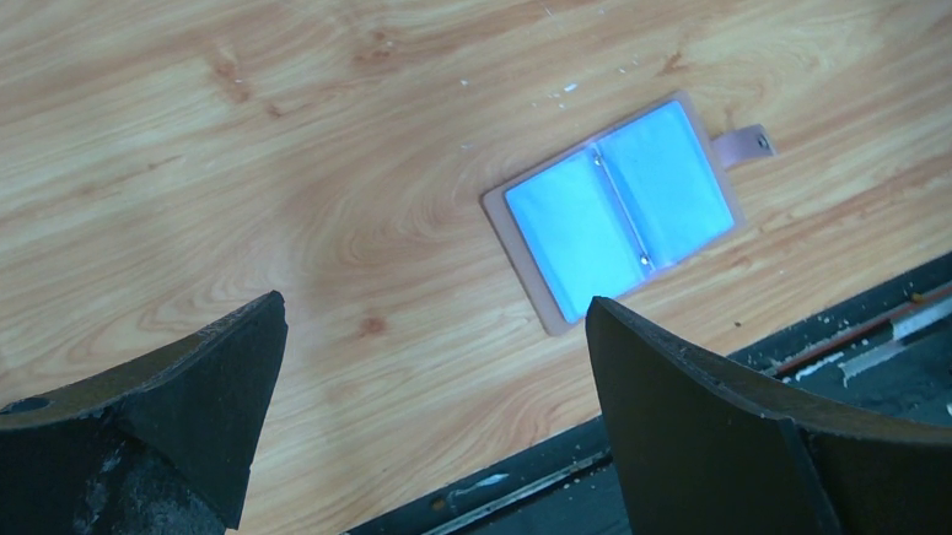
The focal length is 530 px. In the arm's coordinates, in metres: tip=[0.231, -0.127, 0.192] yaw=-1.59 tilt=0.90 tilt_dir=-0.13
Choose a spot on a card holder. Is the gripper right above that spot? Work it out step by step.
Card holder: pixel (624, 204)
Going straight down, the gripper lands at: (395, 275)
Offset right in the picture ≈ 0.148 m
Offset up in the picture ≈ 0.047 m
Picture right, in the arm's axes = (cos(yaw), sin(yaw)) = (cos(-1.59), sin(-1.59)) = (-0.019, -1.000)
Picture up, in the arm's axes = (-sin(yaw), cos(yaw)) = (1.000, -0.019)
Move = offset right × picture right + offset up × picture up = 0.148 × (-0.019, -1.000) + 0.047 × (1.000, -0.019) = (0.044, -0.149) m
Target = tip + move = (0.231, -0.127) + (0.044, -0.149) = (0.275, -0.276) m
Length of the move = √(0.044² + (-0.149)²) = 0.155 m
Lined up (within 0.02 m)? 0.155 ≥ 0.02, so no
